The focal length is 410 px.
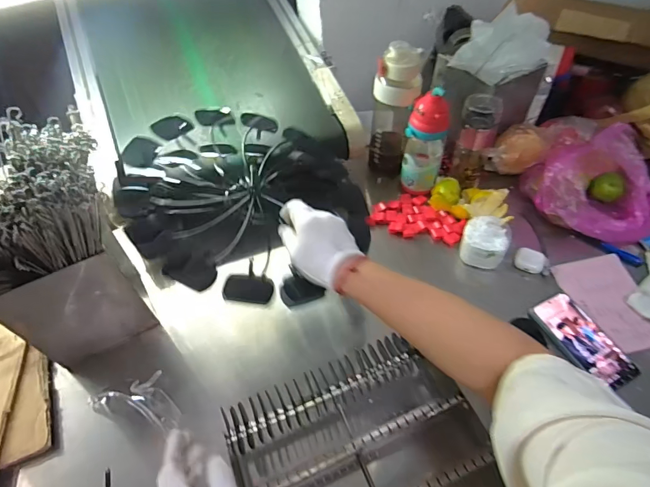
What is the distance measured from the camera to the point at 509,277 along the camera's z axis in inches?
28.53

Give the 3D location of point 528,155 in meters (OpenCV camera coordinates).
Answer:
(0.411, -0.175, 0.819)

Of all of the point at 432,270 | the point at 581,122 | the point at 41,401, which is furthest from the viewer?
the point at 581,122

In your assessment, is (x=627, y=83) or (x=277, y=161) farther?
(x=627, y=83)

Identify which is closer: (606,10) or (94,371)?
(94,371)

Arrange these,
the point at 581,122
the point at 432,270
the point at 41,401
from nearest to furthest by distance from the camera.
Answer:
1. the point at 41,401
2. the point at 432,270
3. the point at 581,122

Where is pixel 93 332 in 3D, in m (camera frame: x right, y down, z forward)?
(-0.369, 0.146, 0.654)

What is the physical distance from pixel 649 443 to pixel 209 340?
0.572 m

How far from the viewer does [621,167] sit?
793 mm

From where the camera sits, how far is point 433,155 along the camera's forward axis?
808mm

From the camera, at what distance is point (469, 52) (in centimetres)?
78.9

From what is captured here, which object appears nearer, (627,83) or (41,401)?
(41,401)

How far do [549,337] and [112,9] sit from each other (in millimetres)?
1055

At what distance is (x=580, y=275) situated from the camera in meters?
0.701

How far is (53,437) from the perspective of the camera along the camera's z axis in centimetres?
56.9

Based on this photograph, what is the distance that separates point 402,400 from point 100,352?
0.487 meters

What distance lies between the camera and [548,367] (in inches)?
13.89

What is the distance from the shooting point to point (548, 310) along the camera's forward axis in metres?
0.639

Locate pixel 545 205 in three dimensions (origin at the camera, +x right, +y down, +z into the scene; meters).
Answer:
(0.418, -0.068, 0.761)

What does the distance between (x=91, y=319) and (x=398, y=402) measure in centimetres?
51.0

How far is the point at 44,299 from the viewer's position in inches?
25.33

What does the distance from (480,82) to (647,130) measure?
0.417 m

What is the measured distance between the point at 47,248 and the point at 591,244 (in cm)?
84.6
